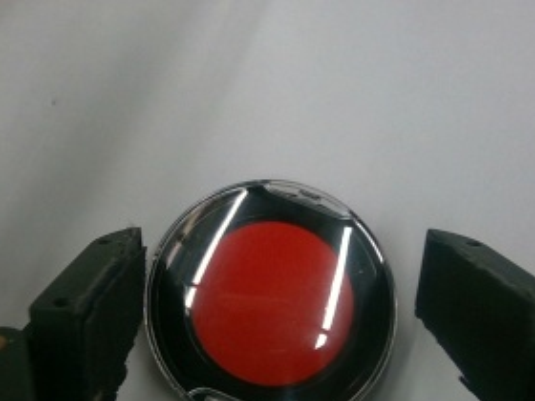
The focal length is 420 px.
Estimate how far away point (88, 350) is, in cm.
6.5
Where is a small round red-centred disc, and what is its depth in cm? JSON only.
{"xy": [270, 317], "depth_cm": 9.0}
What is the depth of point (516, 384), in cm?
6.5
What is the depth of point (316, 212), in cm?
9.6
